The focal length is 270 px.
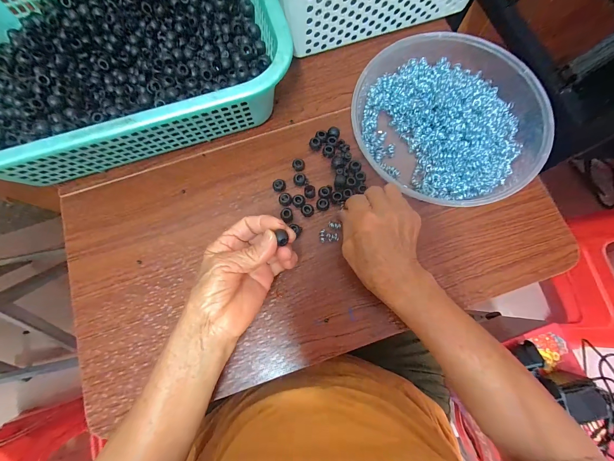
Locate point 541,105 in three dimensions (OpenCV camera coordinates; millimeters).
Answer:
(274, -146, 311)

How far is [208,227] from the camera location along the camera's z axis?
328mm

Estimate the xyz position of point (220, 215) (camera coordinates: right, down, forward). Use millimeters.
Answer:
(-108, -19, 332)

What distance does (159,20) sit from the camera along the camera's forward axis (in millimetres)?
348

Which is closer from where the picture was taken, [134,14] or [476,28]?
[134,14]

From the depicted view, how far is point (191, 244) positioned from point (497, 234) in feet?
1.207

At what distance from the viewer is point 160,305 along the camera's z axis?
0.994 ft

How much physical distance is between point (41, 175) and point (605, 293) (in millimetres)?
1080

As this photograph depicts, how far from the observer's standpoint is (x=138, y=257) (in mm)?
314

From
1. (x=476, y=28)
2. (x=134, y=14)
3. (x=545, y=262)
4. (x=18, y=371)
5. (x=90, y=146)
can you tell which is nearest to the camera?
(x=90, y=146)

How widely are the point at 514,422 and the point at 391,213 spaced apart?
201 millimetres

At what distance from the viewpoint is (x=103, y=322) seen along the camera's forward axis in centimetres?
30.1

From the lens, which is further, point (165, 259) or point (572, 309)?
point (572, 309)

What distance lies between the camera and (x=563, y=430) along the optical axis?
220 mm

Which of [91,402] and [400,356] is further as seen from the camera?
[400,356]

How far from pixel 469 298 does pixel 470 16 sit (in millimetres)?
715

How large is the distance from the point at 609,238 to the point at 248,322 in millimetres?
811

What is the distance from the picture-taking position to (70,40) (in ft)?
1.104

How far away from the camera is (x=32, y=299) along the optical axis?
58.4cm

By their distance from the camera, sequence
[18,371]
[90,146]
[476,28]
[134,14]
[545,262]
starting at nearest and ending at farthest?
1. [90,146]
2. [545,262]
3. [134,14]
4. [476,28]
5. [18,371]

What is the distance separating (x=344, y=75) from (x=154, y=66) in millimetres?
246

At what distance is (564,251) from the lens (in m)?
0.308

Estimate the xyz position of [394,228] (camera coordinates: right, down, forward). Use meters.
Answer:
(0.080, -0.002, 0.243)
